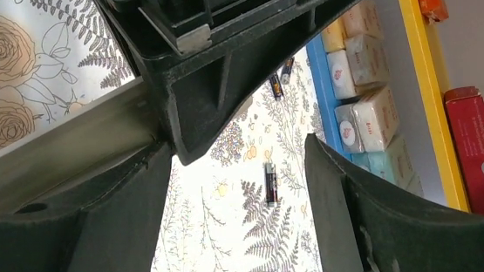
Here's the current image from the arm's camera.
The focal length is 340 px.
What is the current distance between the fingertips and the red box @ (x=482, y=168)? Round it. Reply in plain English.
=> Right now, the red box @ (x=482, y=168) is 43 centimetres from the gripper tips.
